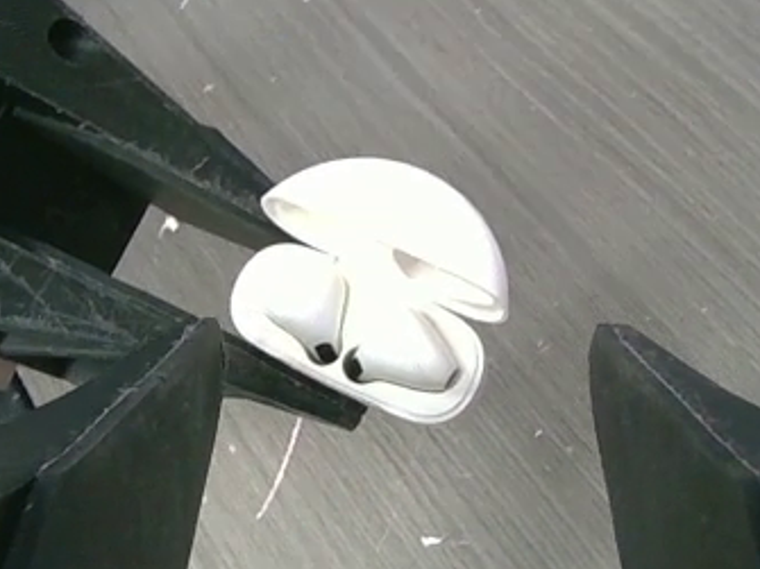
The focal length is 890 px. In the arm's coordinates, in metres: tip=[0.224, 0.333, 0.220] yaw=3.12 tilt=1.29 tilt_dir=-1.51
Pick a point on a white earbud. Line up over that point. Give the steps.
White earbud: pixel (309, 298)
Going straight down, the gripper lands at: (410, 347)
Error right in the picture ≈ -0.018 m
Error up in the picture ≈ 0.010 m
Picture right, in the arm's axes = (cos(yaw), sin(yaw)) = (cos(3.12), sin(3.12)) = (-1.000, 0.022)
Picture up, in the arm's axes = (-sin(yaw), cos(yaw)) = (-0.022, -1.000)
Move = error right × picture right + error up × picture up = -0.018 × (-1.000, 0.022) + 0.010 × (-0.022, -1.000) = (0.018, -0.010) m
Target = tip + move = (0.224, 0.333) + (0.018, -0.010) = (0.242, 0.323) m
Length of the move = √(0.018² + (-0.010)²) = 0.021 m
Lined up before moving (within 0.02 m)? 0.021 ≥ 0.02, so no
